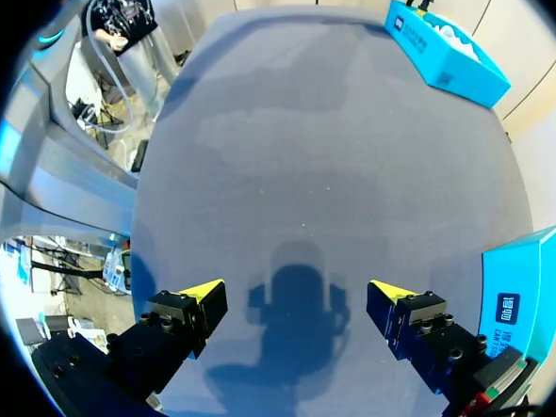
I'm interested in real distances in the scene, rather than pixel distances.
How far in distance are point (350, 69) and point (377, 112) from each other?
140 mm

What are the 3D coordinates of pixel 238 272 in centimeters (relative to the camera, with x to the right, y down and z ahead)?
(-5.4, 8.7, 25.7)

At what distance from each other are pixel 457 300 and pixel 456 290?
0.020 metres

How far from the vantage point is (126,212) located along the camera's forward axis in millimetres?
558

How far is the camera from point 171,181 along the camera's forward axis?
1.008 ft

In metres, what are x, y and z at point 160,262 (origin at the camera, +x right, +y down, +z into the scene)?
(-0.192, 0.085, 0.274)

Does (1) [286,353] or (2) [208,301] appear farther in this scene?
(1) [286,353]

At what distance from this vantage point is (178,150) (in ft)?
1.060

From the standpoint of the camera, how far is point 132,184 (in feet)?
1.970

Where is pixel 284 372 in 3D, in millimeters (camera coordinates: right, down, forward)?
(2, 234, 212)

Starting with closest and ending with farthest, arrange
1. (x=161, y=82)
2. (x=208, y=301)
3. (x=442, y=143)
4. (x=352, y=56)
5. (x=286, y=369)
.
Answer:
1. (x=208, y=301)
2. (x=286, y=369)
3. (x=442, y=143)
4. (x=352, y=56)
5. (x=161, y=82)

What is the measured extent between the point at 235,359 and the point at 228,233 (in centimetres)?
19.0

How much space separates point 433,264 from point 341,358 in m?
0.196

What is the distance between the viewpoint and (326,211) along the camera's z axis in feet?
0.869

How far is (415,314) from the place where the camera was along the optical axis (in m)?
0.055

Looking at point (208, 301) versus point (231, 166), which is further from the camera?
point (231, 166)

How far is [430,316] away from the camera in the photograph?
0.177 ft

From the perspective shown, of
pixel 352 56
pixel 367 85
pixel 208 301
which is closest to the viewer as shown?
pixel 208 301

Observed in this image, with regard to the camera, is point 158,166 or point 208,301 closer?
point 208,301

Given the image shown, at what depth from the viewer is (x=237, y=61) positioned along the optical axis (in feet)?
1.247

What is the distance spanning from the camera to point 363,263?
0.791 ft

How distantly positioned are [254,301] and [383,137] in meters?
0.324

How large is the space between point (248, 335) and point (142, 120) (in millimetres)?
2002
